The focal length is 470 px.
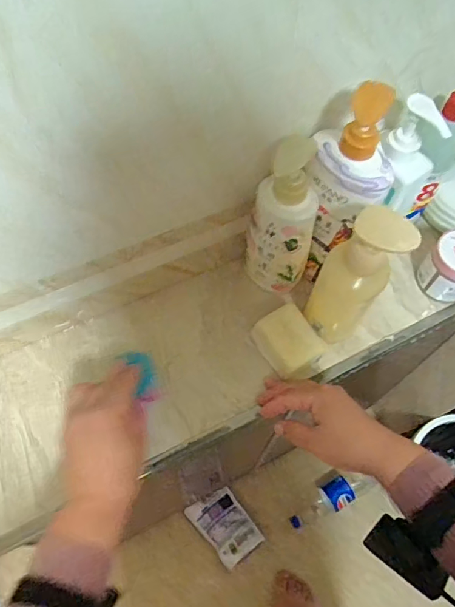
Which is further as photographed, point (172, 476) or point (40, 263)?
point (172, 476)

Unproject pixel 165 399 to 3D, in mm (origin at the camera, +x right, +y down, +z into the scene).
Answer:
(-71, 110, 543)

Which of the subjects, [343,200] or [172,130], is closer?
[172,130]

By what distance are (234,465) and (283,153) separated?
3.194ft

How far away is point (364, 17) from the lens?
1.304 feet

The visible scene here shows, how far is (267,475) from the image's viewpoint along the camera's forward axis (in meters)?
1.22

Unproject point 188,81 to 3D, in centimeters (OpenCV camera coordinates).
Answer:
(-2.9, -17.0, 36.0)

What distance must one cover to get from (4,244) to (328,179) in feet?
1.02

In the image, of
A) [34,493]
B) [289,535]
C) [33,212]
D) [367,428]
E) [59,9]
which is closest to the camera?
[59,9]

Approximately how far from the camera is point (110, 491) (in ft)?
1.29

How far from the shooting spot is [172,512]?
3.958 ft

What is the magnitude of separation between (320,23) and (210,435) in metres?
0.41

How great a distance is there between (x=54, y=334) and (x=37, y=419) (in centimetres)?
10.2

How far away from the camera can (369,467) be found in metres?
0.43

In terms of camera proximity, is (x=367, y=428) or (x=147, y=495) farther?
(x=147, y=495)

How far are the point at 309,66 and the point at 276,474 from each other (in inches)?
40.80

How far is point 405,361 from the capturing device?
3.518ft

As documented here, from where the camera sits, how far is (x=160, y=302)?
0.61 meters

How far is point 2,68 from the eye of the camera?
0.29 metres

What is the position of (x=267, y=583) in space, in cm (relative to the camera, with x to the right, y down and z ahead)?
(9.6, 67.7, 114.1)

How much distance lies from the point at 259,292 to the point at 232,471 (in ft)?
2.52

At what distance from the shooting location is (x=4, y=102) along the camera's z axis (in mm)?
308

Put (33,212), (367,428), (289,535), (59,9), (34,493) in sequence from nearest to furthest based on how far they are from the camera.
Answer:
(59,9) → (33,212) → (367,428) → (34,493) → (289,535)
